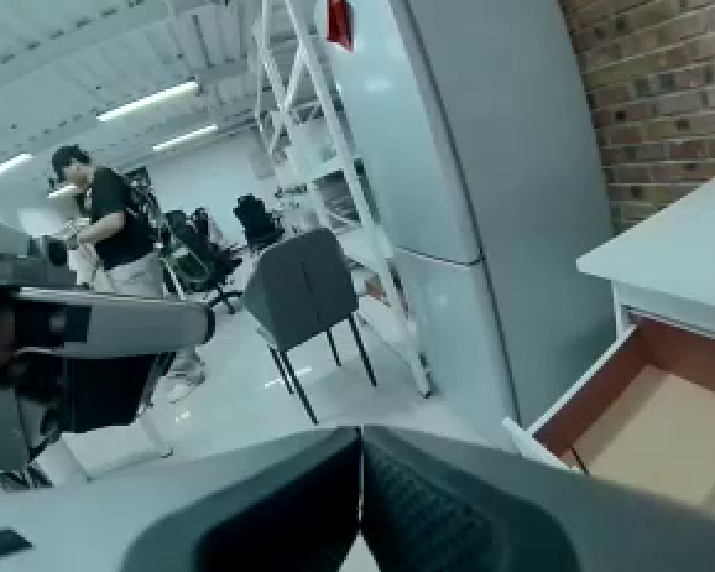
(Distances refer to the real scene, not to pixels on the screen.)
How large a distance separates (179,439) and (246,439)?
448 millimetres

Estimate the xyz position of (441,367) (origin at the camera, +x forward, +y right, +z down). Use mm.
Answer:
(1372, 312, 307)

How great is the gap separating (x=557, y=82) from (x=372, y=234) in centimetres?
79.9

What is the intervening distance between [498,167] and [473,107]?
15.8 centimetres

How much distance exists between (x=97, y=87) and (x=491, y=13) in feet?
15.501

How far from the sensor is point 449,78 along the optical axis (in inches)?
30.23

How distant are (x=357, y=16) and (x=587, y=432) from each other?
1.062 meters

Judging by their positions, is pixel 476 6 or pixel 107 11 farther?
pixel 107 11

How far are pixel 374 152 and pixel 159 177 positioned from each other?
389.1 centimetres

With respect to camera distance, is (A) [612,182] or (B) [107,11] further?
(B) [107,11]

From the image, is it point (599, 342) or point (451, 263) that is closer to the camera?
point (451, 263)

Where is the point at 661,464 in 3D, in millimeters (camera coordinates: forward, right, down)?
(449, 452, 278)

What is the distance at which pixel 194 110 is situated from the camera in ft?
13.123

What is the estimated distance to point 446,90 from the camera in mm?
772

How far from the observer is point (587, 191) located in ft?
3.187

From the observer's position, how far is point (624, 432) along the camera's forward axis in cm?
52.8

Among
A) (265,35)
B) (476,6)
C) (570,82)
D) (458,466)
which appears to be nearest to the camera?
(458,466)

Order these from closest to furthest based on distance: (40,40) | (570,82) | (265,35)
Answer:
1. (570,82)
2. (265,35)
3. (40,40)

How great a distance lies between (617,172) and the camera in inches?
39.03

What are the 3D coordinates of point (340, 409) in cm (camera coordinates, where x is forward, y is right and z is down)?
(171.8, -8.0, 57.9)

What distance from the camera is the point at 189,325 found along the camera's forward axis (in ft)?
0.646

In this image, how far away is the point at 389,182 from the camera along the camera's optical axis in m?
1.106

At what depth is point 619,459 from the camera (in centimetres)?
49.9
